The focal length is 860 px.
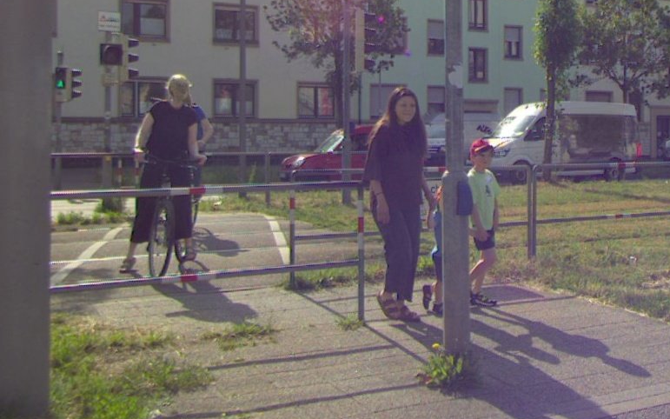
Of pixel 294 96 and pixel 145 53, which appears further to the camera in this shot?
pixel 294 96

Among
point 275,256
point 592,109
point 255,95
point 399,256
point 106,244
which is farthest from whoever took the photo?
point 255,95

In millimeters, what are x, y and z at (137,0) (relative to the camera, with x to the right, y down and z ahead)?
(-8912, -9193, 39862)

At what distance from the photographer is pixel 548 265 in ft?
25.7

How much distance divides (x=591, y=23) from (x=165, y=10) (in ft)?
58.2

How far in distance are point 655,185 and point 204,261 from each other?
40.1 feet

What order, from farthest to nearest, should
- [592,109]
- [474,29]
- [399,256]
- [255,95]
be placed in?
[474,29] > [255,95] > [592,109] > [399,256]

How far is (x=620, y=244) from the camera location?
8.86 meters

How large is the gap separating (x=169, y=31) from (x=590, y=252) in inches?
1196

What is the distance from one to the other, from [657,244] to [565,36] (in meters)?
11.1

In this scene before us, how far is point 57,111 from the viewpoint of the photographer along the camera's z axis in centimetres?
3505

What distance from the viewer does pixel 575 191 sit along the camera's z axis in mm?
16586

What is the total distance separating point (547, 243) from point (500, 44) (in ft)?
115

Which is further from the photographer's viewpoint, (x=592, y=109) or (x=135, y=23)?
(x=135, y=23)

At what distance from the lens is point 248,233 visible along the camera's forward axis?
10.6 m

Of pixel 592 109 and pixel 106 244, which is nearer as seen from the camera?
pixel 106 244

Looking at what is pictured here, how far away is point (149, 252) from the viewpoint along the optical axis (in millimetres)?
8593

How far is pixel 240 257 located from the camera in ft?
28.6

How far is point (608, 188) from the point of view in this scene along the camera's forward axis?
1692 centimetres

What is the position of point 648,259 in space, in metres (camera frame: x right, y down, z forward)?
(3.06, 0.48, 8.12)

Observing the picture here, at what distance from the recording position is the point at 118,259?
28.1ft

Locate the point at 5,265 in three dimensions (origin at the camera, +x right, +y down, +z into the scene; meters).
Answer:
(-2.93, 0.45, 8.32)

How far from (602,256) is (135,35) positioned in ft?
99.5
